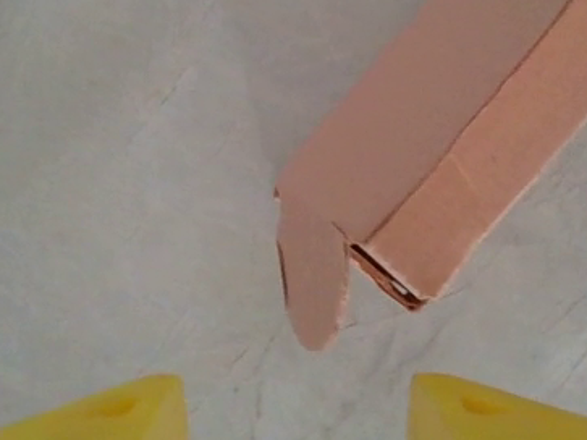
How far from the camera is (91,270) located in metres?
0.235

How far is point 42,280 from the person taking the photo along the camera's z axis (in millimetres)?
235

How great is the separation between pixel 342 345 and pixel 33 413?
0.116m

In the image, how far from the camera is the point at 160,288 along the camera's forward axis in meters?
0.236

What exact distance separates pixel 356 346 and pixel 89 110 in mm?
131

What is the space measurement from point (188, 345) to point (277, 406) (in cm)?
3.9

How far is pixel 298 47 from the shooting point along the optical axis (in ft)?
0.759

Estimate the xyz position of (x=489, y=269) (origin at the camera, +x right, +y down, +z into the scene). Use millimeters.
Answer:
(72, 18, 236)

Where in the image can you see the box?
(529, 52)

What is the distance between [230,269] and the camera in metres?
0.235

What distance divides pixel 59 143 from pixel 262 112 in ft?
0.250

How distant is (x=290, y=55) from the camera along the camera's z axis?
0.231m

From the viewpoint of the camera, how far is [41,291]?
23.6cm

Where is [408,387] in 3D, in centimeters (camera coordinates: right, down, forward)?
(4.2, 6.1, 23.8)

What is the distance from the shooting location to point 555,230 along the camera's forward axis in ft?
0.770
